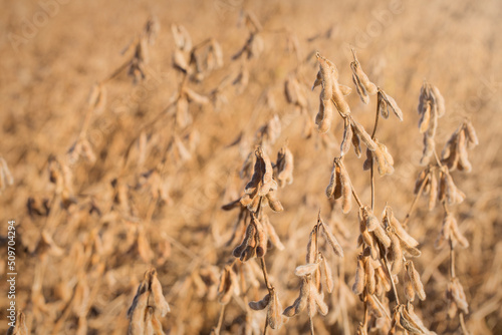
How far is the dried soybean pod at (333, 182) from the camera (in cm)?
129.2
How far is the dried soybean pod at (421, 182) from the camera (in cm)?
136.9
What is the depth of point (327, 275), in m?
1.304
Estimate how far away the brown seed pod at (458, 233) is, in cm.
137.9
